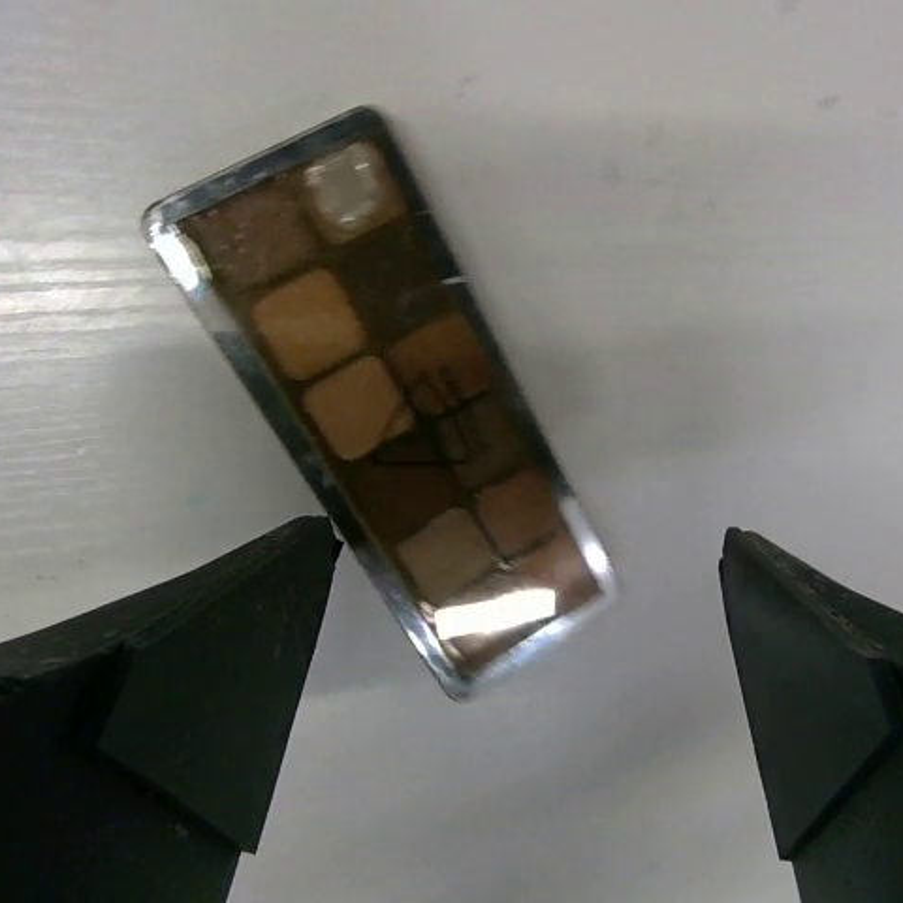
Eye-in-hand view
Q1. Estimate how far from the lens the long eyeshadow palette is. In mm, please. Leave out the unit.
A1. 153

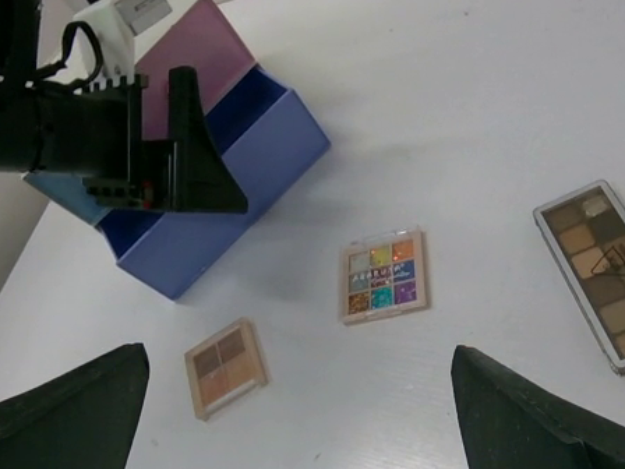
Q2. Estimate how far from the lens the colourful square palette at (x=384, y=272) is. In mm, please. Leave out the unit.
A2. 436

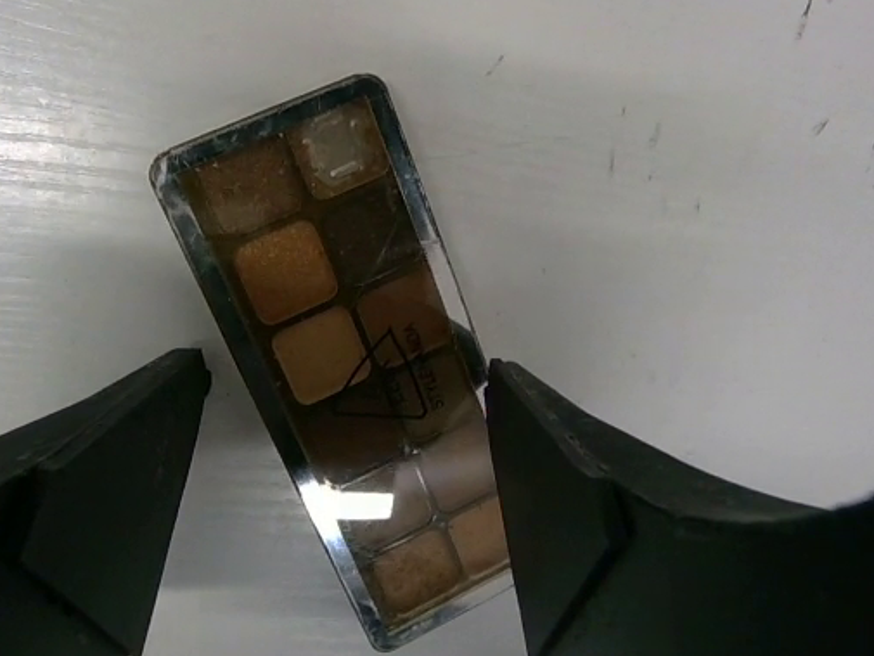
Q3. Estimate how far from the lens the long eyeshadow palette is. In mm, please. Leave out the unit.
A3. 145

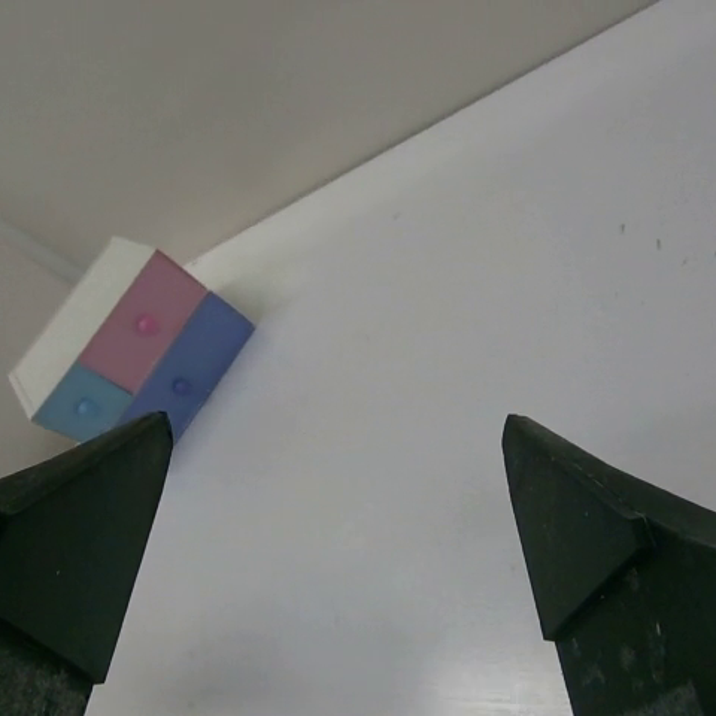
Q4. Estimate how far from the lens the pink drawer is. In mm, please. Leave out the unit.
A4. 663

